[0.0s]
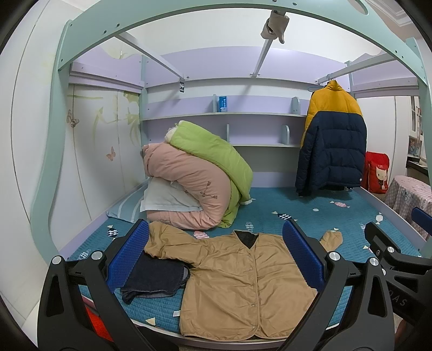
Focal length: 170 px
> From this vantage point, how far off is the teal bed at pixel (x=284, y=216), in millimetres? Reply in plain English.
The teal bed at pixel (x=284, y=216) sits about 961 mm away.
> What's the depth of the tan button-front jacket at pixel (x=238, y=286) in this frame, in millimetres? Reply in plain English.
The depth is 494 mm.
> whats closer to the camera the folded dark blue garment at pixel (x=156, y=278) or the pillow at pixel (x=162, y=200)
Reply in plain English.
The folded dark blue garment, it seems.
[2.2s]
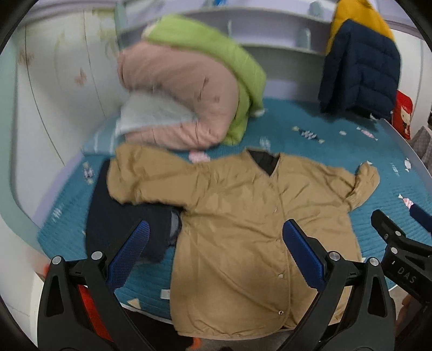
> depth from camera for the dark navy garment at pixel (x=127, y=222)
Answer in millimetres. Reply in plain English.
Looks like 348 mm.
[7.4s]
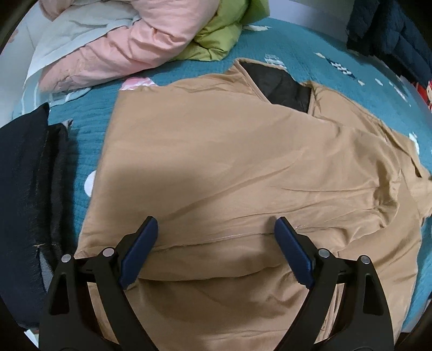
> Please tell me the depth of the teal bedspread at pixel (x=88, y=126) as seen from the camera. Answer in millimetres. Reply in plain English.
Roughly 204 mm.
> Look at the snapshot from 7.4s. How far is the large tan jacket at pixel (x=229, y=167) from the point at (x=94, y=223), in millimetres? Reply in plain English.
They're about 122 mm apart.
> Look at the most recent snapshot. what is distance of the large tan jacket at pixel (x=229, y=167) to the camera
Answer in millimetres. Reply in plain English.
The depth is 134 mm.
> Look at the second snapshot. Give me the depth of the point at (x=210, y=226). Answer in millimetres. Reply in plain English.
Around 376 mm.
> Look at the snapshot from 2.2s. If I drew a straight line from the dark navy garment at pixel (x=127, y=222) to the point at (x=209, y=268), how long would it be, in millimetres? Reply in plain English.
They're about 221 mm apart.
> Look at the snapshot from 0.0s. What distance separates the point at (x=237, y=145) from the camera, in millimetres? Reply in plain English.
Looks like 1217 mm.
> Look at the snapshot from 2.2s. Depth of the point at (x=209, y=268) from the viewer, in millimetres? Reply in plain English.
Approximately 313 mm.
